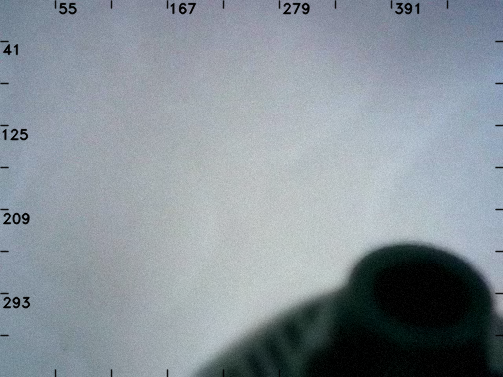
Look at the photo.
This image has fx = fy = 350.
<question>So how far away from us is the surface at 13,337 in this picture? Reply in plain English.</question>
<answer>0.184 m.</answer>
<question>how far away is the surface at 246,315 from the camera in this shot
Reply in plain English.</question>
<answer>Approximately 0.185 m.</answer>
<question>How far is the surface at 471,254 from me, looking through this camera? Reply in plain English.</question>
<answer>0.193 m.</answer>
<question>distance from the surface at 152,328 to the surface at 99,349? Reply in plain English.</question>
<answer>Roughly 0.028 m in a straight line.</answer>
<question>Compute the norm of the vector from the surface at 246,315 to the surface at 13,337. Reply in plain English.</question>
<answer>0.122 m or so.</answer>
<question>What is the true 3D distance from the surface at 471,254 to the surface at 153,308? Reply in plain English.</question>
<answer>About 0.173 m, straight-line.</answer>
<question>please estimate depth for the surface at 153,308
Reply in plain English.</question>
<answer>Approximately 0.187 m.</answer>
